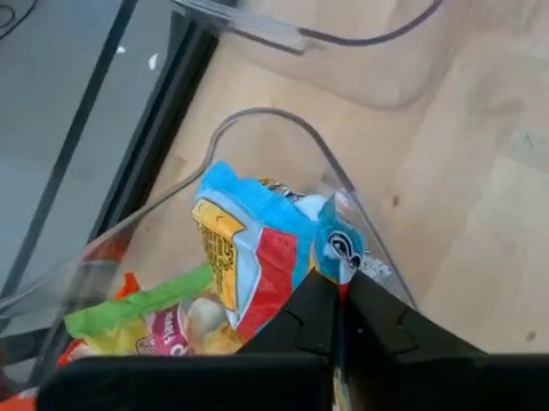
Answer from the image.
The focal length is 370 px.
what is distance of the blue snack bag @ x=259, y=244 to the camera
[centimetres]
12.4

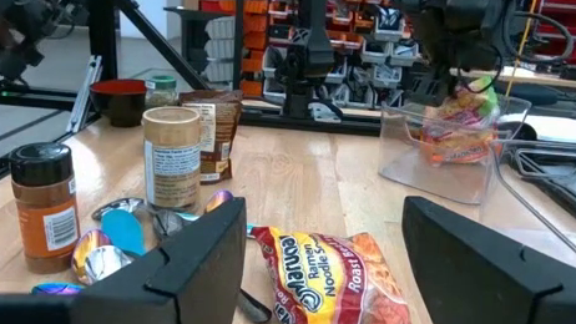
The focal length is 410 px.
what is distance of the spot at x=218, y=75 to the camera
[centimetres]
308.6

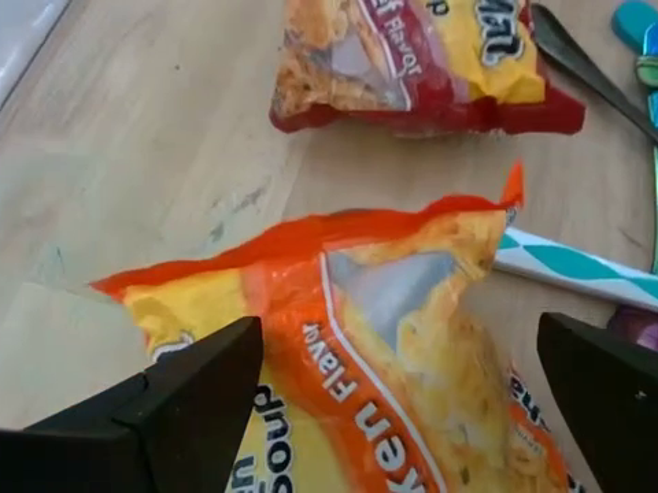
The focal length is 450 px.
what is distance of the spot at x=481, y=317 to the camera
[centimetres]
15.7

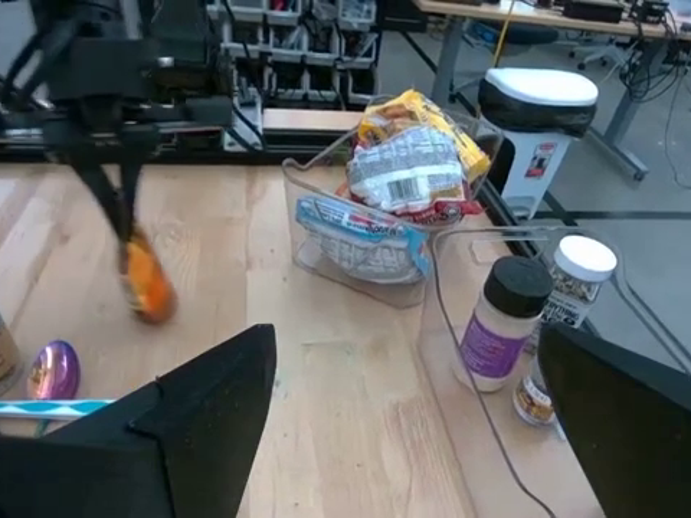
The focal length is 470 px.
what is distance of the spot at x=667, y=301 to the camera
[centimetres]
182.3

